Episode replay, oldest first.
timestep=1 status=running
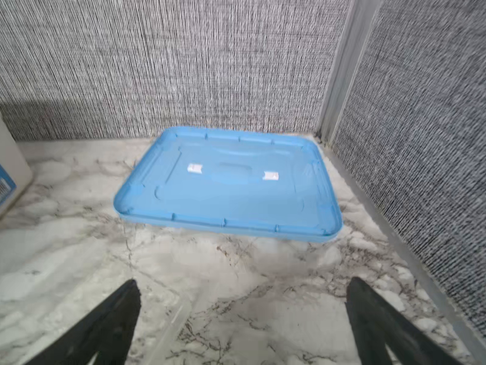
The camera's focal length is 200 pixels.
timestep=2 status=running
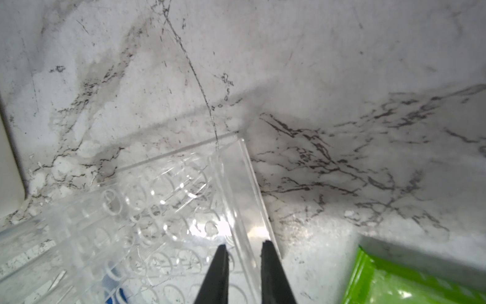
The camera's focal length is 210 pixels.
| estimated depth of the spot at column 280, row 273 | 0.077 metres |
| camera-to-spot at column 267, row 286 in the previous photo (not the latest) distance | 0.238 metres |
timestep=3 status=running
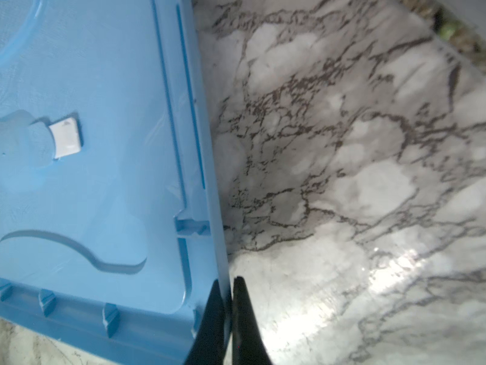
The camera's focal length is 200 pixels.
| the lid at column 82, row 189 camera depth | 0.115 metres |
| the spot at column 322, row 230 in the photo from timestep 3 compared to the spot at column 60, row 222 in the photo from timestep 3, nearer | the spot at column 322, row 230 in the photo from timestep 3 |
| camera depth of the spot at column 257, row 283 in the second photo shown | 0.131 metres |
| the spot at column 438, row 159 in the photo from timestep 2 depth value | 0.091 metres |
